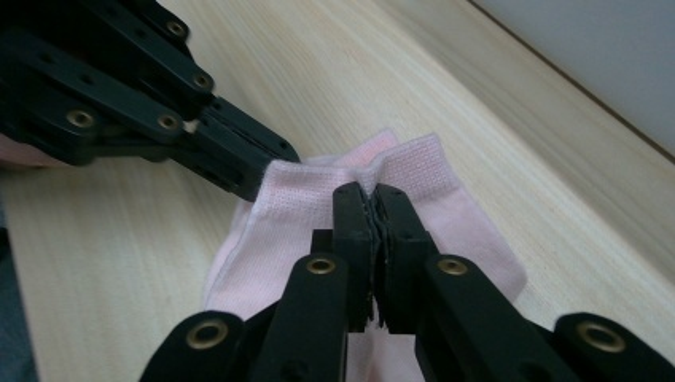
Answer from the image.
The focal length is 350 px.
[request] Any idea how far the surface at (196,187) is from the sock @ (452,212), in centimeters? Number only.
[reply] 10.9
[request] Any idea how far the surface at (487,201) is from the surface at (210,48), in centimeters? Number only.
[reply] 16.4
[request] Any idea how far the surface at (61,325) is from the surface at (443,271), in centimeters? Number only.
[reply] 14.8
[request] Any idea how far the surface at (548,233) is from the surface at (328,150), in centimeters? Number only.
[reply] 9.7
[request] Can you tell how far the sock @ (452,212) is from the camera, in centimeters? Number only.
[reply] 11.9
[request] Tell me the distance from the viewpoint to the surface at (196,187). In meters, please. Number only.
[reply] 0.155
